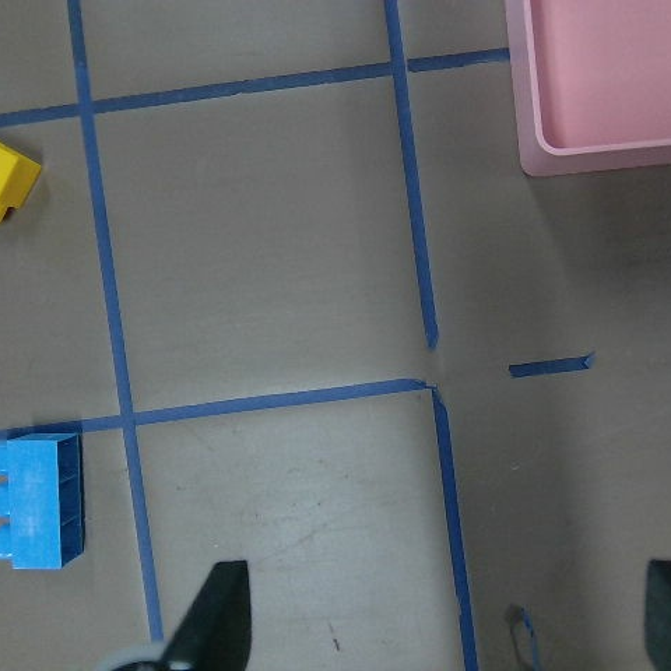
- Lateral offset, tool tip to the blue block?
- left: 28.1 centimetres
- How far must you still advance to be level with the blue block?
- roughly 30.1 centimetres
